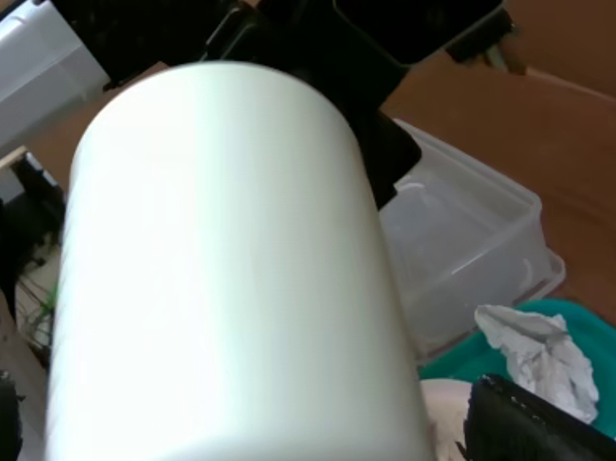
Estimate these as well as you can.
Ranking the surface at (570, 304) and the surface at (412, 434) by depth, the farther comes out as the surface at (570, 304).
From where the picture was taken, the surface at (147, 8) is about 227 mm away.
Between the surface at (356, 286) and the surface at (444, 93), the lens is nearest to the surface at (356, 286).
